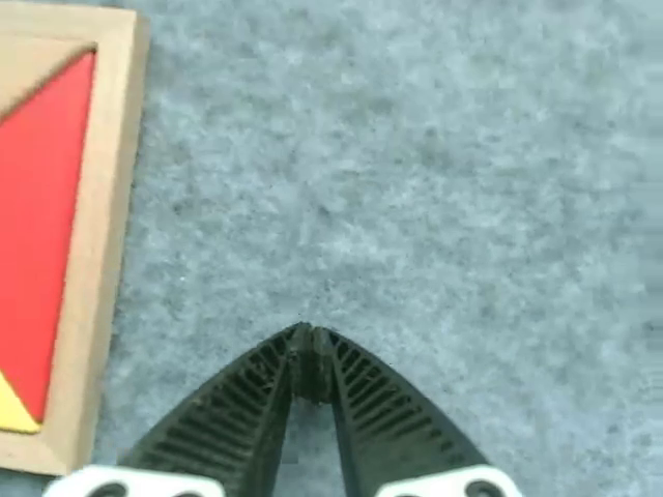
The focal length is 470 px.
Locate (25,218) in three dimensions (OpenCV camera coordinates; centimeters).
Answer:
(-8.2, -0.8, 12.0)

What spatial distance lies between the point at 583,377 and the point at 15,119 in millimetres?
163

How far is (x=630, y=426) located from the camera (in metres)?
0.12

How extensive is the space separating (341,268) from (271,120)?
45mm

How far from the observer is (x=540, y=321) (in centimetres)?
12.3

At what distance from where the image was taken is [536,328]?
12.3 cm

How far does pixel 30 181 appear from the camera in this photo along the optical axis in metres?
0.12

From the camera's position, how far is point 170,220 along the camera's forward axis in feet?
0.42

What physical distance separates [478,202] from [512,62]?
0.04m

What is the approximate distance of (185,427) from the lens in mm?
85

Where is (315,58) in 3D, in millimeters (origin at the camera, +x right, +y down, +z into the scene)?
(-8, -53, 130)

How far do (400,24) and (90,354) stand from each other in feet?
0.39

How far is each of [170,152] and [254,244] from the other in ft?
0.12

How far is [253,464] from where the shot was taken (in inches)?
3.14

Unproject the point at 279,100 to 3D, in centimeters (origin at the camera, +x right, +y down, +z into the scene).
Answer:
(-1.8, -4.1, 12.9)

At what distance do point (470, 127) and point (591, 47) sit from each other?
0.131ft

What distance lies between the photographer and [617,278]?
12.3cm

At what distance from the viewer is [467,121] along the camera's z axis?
0.13m

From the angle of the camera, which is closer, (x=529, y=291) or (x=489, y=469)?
(x=489, y=469)
